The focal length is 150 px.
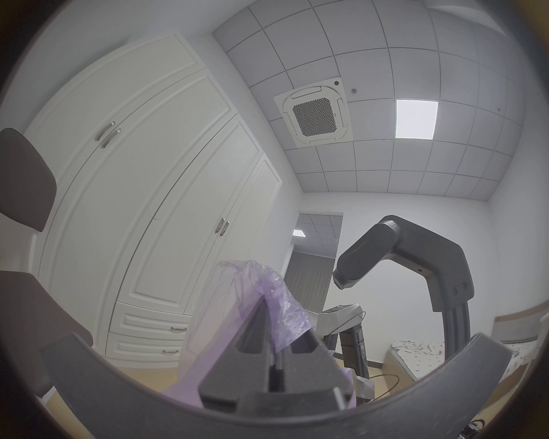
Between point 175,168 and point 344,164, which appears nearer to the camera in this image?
point 175,168

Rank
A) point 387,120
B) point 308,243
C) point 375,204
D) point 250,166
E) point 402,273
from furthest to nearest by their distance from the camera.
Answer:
point 308,243 > point 375,204 > point 402,273 > point 387,120 > point 250,166

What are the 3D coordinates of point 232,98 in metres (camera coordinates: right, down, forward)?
(-0.509, -1.461, 1.433)

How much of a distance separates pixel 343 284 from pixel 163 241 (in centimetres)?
79.1

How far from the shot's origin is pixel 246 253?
3.785ft

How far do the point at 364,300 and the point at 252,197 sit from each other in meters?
2.14

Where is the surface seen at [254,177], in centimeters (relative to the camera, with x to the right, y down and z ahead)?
(-16.2, -34.6, 115.1)

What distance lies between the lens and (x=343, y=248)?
2.31 meters

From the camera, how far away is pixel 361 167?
2.18 m

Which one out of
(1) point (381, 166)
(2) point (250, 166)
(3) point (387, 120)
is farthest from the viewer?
(1) point (381, 166)

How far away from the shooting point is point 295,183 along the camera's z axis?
3044 mm

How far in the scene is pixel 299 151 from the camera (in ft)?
7.94

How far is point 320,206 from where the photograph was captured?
9.931ft

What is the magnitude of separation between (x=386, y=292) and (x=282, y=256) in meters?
1.86

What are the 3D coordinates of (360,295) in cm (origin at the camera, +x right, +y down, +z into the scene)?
(129.0, 112.6, 188.0)

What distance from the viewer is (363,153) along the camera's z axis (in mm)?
1939

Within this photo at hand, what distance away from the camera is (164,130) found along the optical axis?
55.6 cm

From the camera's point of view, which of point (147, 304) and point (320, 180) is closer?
point (147, 304)

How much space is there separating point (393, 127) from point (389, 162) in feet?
1.98

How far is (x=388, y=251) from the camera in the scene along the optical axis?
0.14 m

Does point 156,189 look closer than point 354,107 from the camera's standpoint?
Yes

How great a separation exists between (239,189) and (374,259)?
1.00 metres

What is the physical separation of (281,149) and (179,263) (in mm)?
2401
